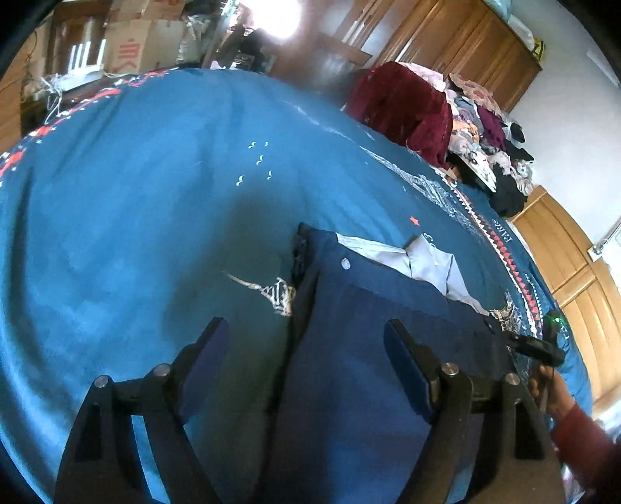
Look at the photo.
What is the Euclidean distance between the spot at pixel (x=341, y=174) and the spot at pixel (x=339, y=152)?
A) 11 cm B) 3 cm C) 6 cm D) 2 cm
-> A
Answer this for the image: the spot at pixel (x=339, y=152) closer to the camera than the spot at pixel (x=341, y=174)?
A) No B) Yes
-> A
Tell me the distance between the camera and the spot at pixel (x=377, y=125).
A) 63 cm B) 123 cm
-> B
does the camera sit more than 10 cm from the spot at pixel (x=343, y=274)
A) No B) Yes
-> B
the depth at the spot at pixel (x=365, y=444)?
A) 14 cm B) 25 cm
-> A
